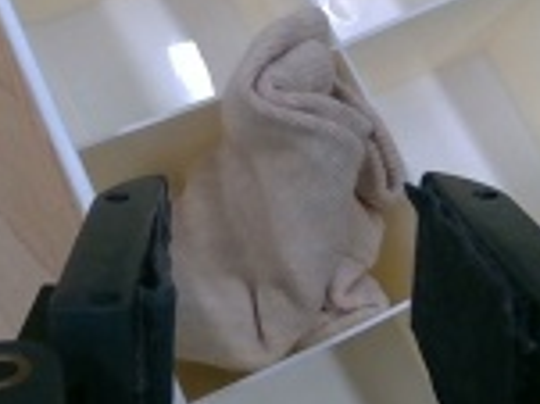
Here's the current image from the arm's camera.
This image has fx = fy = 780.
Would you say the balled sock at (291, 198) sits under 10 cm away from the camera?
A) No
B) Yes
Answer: A) No
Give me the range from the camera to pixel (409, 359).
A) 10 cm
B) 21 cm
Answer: B) 21 cm
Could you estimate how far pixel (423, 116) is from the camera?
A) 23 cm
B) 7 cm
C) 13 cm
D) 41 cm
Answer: A) 23 cm
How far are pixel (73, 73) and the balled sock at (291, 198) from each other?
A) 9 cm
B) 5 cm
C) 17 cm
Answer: A) 9 cm
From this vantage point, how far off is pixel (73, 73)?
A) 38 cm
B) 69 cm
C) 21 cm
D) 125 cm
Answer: C) 21 cm
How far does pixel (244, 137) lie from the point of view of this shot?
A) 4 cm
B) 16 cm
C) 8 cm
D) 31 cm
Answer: B) 16 cm
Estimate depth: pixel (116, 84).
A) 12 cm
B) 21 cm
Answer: B) 21 cm
